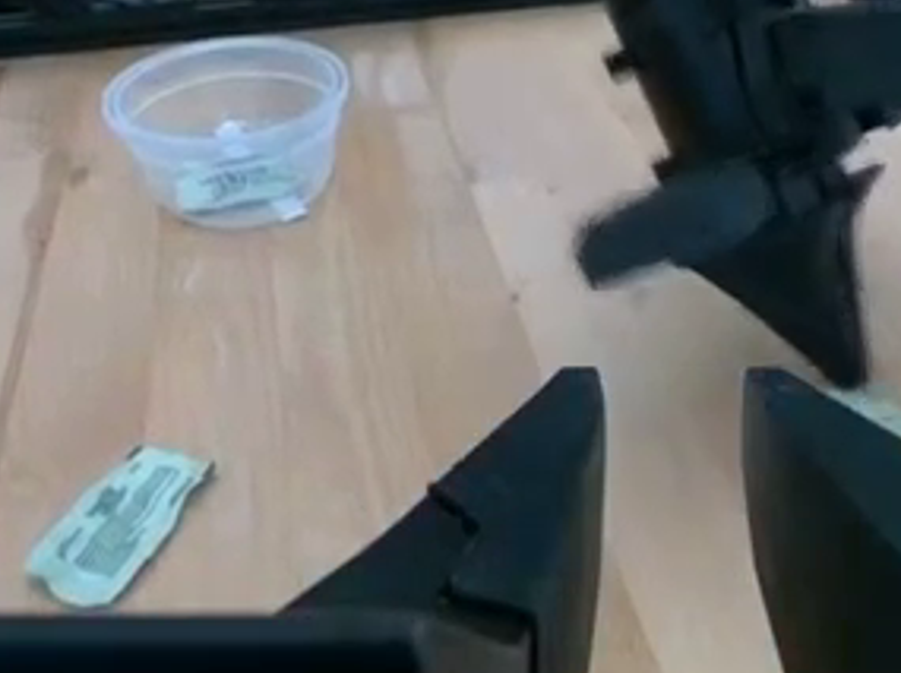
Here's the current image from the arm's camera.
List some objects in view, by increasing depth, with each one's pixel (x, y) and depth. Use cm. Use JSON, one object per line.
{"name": "green packet", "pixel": [112, 532], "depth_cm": 31.0}
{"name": "clear plastic container", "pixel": [219, 131], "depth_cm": 47.5}

